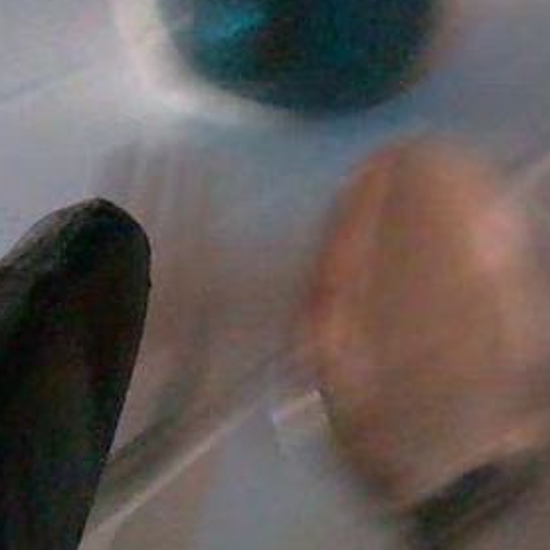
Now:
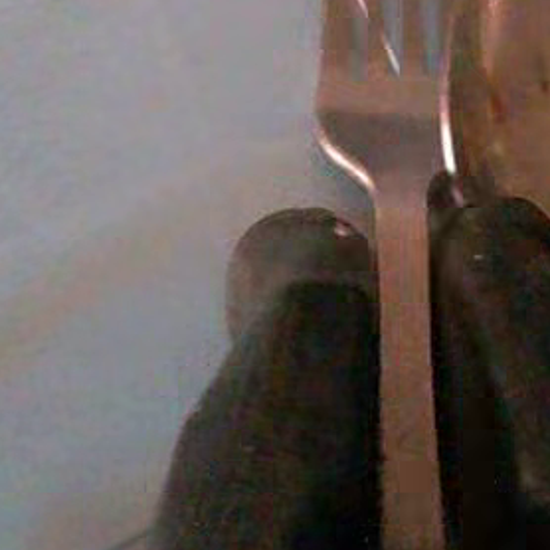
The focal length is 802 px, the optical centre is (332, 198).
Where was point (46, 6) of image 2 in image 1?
out of view
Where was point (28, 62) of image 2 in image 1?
out of view
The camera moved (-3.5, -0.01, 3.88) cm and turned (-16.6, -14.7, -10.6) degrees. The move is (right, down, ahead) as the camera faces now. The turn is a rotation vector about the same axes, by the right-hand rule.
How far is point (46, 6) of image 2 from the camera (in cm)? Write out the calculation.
In image 1: out of view, so can't triangulate
Depth ≈ 13.7 cm
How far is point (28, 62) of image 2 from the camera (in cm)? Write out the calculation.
In image 1: out of view, so can't triangulate
Depth ≈ 13.1 cm
